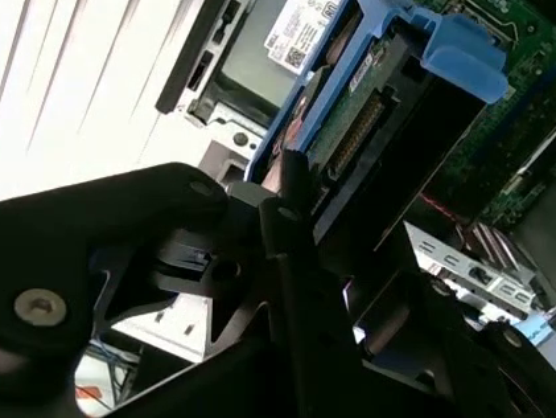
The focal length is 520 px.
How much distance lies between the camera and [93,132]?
1.741ft

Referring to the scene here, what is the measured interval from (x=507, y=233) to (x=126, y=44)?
1.364 feet

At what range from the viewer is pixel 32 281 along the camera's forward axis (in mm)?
74

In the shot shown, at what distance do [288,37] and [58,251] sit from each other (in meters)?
0.27

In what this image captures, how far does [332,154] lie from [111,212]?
0.211 feet

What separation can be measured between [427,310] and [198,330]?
567 millimetres

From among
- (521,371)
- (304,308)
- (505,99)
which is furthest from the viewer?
(505,99)

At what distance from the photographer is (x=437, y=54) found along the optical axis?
10.9 centimetres

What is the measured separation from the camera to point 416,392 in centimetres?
8.8

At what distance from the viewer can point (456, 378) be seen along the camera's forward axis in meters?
0.09

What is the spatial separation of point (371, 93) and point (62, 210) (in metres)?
0.08

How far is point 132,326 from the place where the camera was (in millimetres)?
651

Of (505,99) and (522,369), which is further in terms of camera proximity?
(505,99)

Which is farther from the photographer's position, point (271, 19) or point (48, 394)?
point (271, 19)

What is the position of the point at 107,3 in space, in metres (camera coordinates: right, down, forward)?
(-0.148, -0.179, 0.471)

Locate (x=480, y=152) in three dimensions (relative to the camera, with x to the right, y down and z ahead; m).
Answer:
(0.193, -0.053, 0.495)

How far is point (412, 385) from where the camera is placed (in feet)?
0.29

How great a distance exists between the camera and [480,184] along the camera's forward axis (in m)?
0.47

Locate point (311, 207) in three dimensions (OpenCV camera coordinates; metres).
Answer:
(0.008, 0.000, 0.128)

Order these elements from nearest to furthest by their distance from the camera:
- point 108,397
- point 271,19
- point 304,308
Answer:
point 304,308, point 271,19, point 108,397

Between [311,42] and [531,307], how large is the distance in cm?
25.8

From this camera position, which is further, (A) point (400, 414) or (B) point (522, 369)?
(B) point (522, 369)

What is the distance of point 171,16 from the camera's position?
1.553 feet
